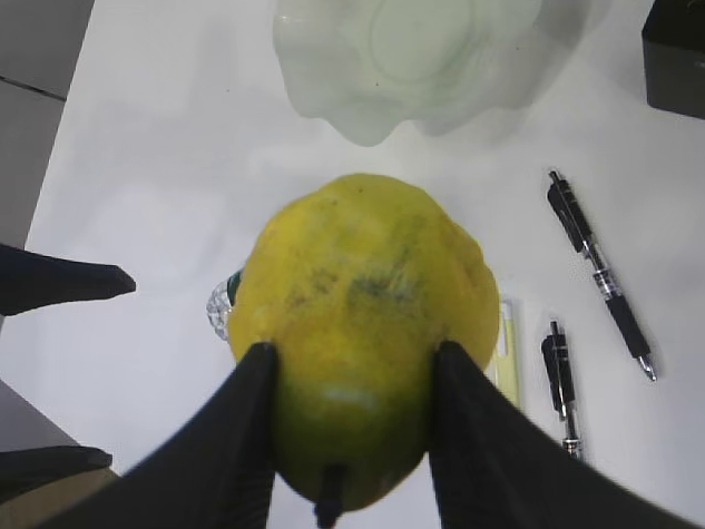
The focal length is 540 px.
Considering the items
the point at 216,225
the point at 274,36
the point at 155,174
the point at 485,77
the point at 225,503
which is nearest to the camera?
the point at 225,503

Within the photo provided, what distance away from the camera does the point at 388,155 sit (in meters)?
0.45

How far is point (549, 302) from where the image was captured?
379 mm

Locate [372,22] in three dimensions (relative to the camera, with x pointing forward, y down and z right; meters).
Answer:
(0.469, -0.210, 0.017)

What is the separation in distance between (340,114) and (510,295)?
190mm

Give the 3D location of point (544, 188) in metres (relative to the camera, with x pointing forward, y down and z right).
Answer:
(0.387, -0.054, 0.136)

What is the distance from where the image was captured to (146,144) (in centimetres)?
61.5

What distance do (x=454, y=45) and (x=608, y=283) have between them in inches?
8.57

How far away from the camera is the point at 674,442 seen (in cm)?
33.6

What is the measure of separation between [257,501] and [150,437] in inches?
21.14

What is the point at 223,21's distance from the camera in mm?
567

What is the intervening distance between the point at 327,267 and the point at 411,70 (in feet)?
1.22

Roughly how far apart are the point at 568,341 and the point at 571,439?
6.2 cm

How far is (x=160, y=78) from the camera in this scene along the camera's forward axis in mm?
611

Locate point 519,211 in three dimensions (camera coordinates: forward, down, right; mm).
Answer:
(394, -39, 121)

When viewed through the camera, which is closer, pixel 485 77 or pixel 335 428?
pixel 335 428

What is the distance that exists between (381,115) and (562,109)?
13.3 cm

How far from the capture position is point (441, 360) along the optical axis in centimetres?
10.6

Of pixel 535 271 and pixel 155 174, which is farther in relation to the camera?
pixel 155 174

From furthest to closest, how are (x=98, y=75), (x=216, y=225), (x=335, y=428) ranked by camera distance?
(x=98, y=75)
(x=216, y=225)
(x=335, y=428)

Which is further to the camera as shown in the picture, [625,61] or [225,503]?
[625,61]

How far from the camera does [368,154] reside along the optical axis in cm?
46.4

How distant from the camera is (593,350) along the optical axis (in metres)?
0.36
